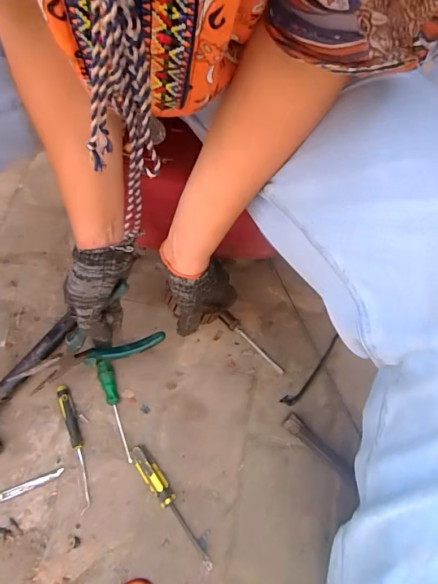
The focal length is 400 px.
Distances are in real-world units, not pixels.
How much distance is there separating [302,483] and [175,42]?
50.8 centimetres

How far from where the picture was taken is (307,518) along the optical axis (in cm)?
49.9

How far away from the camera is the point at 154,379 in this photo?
57.7 centimetres

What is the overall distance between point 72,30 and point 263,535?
1.786 ft

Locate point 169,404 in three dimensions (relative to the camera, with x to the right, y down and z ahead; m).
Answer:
(-0.070, 0.160, 0.564)

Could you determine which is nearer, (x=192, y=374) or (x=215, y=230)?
(x=215, y=230)

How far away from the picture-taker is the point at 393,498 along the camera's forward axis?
298mm

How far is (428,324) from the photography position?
0.811 ft

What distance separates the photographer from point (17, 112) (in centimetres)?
35.4

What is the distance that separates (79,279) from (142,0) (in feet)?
0.970

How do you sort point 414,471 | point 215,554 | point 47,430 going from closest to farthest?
point 414,471 → point 215,554 → point 47,430

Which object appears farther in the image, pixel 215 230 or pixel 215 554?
pixel 215 554

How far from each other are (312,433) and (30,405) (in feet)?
1.312

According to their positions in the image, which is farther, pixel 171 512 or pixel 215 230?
pixel 171 512

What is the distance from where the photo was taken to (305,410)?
0.562 meters

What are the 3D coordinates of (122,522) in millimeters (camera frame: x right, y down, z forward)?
(-123, 293, 505)

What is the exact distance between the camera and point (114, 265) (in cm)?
44.2

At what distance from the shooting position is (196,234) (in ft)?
1.336

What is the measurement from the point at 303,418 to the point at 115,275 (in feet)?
1.071

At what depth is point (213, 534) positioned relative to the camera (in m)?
0.497

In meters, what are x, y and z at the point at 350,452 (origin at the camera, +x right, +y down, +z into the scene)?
(0.178, 0.216, 0.534)

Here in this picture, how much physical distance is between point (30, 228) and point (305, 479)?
0.586 meters

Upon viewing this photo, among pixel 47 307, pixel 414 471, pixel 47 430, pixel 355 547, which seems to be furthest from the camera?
pixel 47 307
